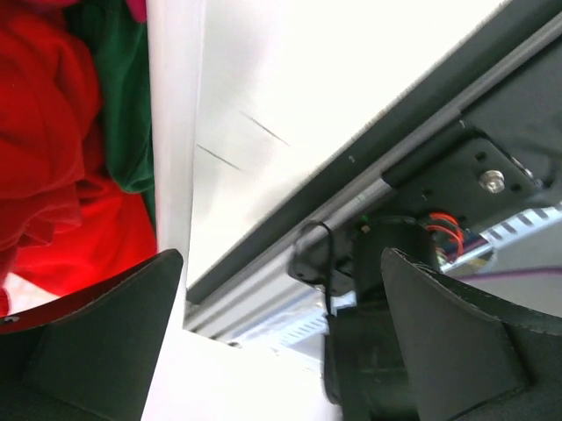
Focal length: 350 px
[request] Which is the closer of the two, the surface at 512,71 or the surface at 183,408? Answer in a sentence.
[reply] In the comparison between the surface at 512,71 and the surface at 183,408, the closer to the camera is the surface at 512,71.
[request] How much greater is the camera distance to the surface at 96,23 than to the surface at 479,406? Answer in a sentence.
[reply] The distance from the camera to the surface at 96,23 minus the distance to the surface at 479,406 comes out to 9.9 cm.
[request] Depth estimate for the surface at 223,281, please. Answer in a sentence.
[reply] The picture puts the surface at 223,281 at a depth of 37.9 cm.
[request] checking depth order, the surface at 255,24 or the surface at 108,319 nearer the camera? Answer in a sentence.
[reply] Between the surface at 255,24 and the surface at 108,319, the lens is nearest to the surface at 108,319.
